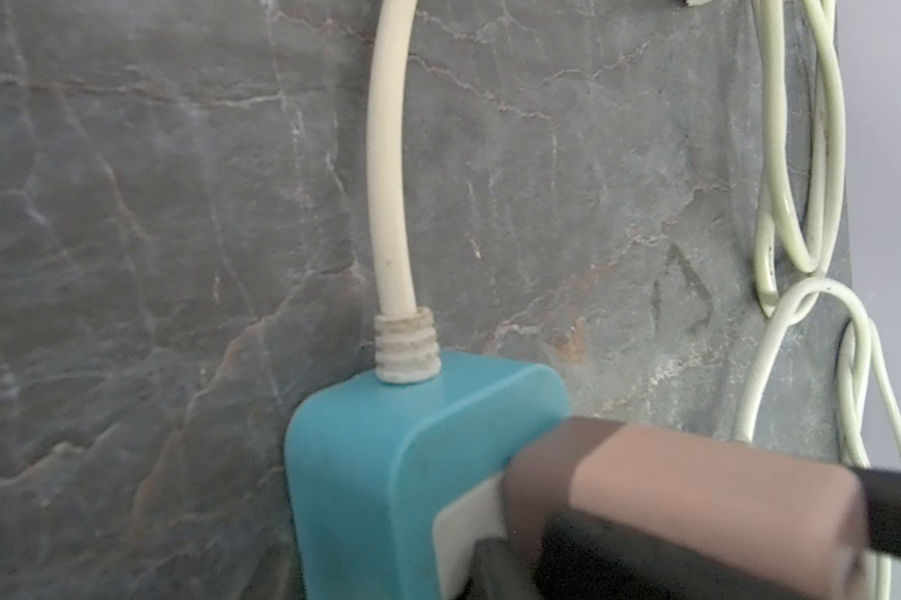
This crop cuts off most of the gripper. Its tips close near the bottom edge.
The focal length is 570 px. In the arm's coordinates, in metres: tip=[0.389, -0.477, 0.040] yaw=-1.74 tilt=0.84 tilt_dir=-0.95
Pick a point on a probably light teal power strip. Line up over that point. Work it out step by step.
Probably light teal power strip: pixel (344, 458)
Where the gripper would land: (370, 581)
Error right in the image: about -0.004 m
Error up in the image: about 0.019 m
Image right, in the arm's axes = (cos(yaw), sin(yaw)) = (cos(-1.74), sin(-1.74)) = (-0.168, -0.986)
Image up, in the arm's axes = (-sin(yaw), cos(yaw)) = (0.986, -0.168)
Move = error right * image right + error up * image up = -0.004 * (-0.168, -0.986) + 0.019 * (0.986, -0.168) = (0.019, 0.001) m
New position = tip + move = (0.389, -0.477) + (0.019, 0.001) = (0.408, -0.476) m
Length of the move = sqrt(0.019^2 + 0.001^2) = 0.019 m
Lined up before the move (within 0.02 m)? 0.019 < 0.02, so yes
